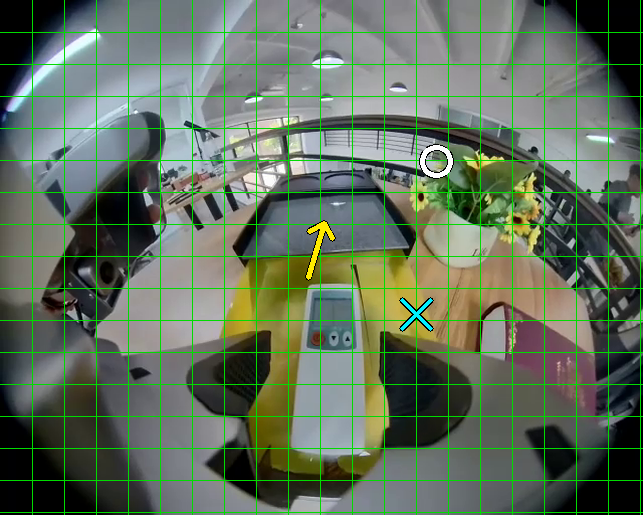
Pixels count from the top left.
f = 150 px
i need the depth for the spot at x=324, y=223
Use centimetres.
20.8 centimetres
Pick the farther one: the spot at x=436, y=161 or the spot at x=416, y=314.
the spot at x=436, y=161
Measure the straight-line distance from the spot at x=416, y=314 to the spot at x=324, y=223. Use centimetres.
16.0 centimetres
